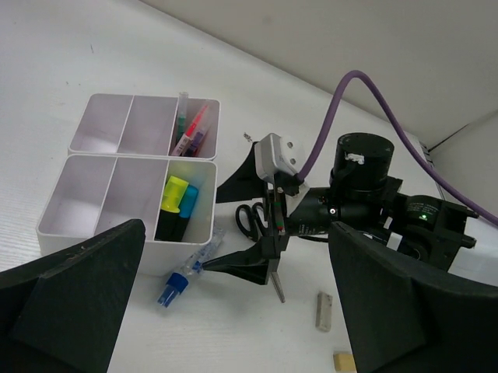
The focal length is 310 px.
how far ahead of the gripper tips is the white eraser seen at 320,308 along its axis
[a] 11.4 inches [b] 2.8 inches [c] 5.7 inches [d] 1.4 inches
b

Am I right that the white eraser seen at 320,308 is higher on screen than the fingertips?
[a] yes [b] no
b

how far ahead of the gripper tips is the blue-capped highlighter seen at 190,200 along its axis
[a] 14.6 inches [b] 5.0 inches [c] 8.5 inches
b

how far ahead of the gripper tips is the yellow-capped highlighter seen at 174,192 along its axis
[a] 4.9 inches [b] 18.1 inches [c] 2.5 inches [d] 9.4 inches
a

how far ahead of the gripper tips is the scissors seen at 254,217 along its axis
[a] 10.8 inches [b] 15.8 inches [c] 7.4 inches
c

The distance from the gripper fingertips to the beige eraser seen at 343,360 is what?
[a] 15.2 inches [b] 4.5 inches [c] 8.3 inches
a

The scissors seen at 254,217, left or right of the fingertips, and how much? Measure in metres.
right by 0.018 metres

